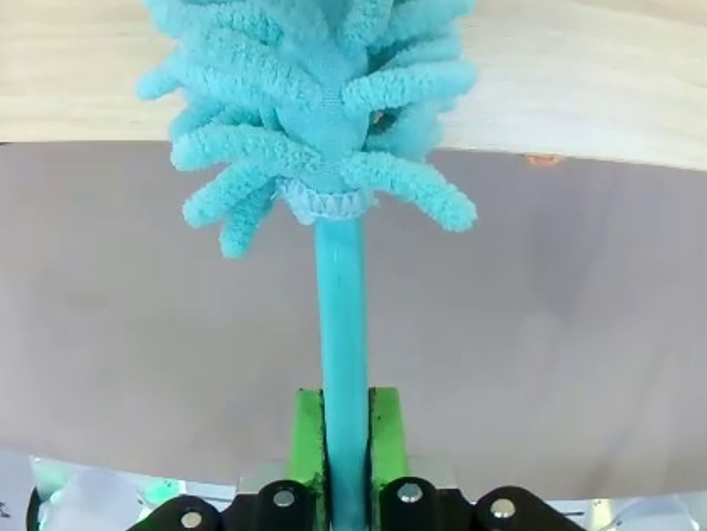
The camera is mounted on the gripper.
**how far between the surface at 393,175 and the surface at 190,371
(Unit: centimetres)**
52.9 centimetres.

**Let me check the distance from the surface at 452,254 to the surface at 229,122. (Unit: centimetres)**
45.6 centimetres.

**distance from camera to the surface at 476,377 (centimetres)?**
59.0 centimetres.

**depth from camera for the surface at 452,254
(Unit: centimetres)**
55.5 centimetres.

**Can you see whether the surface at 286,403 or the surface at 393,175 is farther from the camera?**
The surface at 286,403.

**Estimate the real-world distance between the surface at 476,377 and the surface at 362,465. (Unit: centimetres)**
48.2 centimetres.

